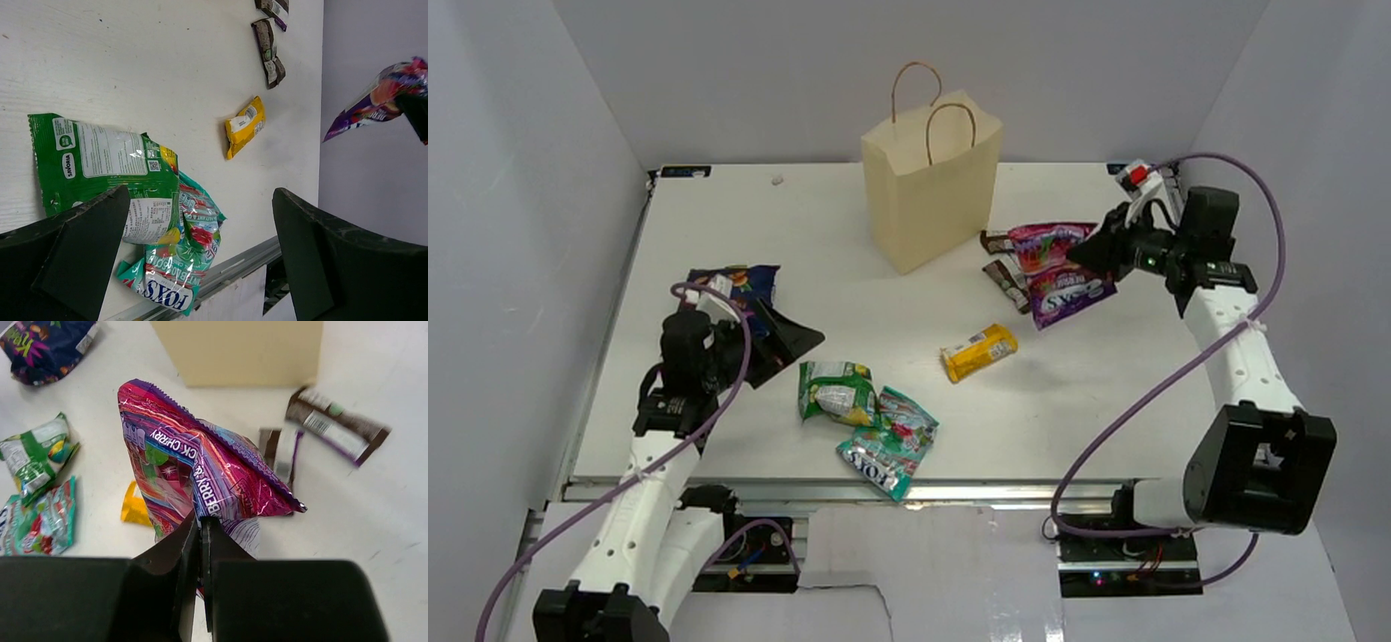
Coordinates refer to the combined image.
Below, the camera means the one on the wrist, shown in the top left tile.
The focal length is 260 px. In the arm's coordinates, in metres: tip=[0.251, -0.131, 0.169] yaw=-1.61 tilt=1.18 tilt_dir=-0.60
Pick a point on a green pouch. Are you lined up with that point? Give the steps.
Green pouch: at (100, 174)
Spot straight below the gripper: (98, 183)
Error right in the image ~ 0.003 m
Error up in the image ~ 0.008 m
Image right, in the arm's axes = (cos(yaw), sin(yaw)) = (cos(-1.61), sin(-1.61)) = (-0.039, -0.999)
Image up, in the arm's axes = (-sin(yaw), cos(yaw)) = (0.999, -0.039)
Move = error right * image right + error up * image up = 0.003 * (-0.039, -0.999) + 0.008 * (0.999, -0.039) = (0.008, -0.003) m
Target = tip + move = (0.251, -0.131) + (0.008, -0.003) = (0.259, -0.134) m
Length of the move = sqrt(0.008**2 + (-0.003)**2) = 0.009 m
Lined up (within 0.02 m)? 0.009 < 0.02, so yes
